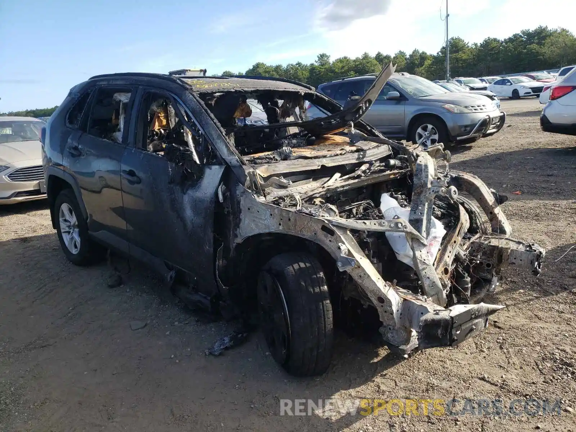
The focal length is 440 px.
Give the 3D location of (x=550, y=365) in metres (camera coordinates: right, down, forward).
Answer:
(1.67, 0.95, 2.84)

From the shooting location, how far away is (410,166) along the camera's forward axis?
12.1 feet

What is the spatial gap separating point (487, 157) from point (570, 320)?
6.33m

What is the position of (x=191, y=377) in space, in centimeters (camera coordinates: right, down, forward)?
(-66, 111, 305)

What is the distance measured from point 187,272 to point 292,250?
90cm

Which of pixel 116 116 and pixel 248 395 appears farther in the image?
pixel 116 116

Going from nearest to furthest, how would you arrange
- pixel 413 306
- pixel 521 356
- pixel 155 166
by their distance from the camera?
pixel 413 306, pixel 521 356, pixel 155 166

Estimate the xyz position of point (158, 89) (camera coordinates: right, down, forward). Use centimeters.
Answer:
(-109, -107, 373)

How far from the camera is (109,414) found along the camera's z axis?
276cm

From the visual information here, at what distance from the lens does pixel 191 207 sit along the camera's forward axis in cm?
324

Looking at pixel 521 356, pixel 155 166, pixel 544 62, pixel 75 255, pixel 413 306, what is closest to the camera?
pixel 413 306

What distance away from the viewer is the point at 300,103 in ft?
15.7

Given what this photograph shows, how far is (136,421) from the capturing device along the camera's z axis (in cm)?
268

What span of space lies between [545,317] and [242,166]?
2.53 meters

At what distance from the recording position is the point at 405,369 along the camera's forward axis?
9.64 feet

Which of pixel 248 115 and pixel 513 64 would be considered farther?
pixel 513 64

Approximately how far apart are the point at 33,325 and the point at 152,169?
1.82 meters

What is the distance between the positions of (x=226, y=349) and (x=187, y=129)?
170cm

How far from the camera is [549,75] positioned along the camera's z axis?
31594mm

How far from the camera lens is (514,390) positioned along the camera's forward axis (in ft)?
8.71

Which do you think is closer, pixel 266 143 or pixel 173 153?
pixel 173 153

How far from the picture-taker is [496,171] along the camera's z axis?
304 inches

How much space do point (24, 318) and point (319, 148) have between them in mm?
3105
